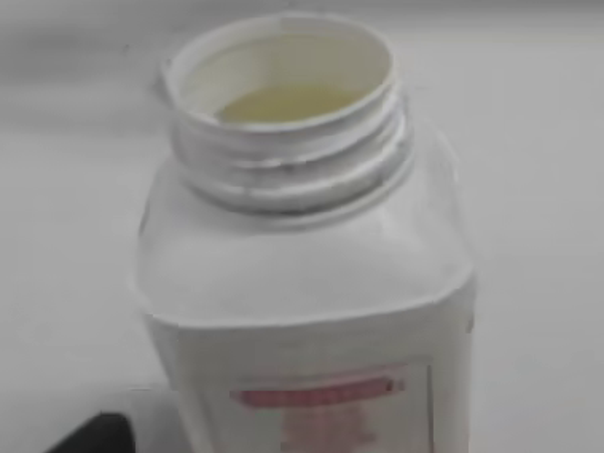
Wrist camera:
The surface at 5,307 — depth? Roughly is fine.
27 centimetres
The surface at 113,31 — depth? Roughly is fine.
38 centimetres
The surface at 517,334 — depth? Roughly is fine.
24 centimetres
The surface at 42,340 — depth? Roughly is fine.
26 centimetres
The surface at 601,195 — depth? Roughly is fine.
27 centimetres
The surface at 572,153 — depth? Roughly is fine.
29 centimetres
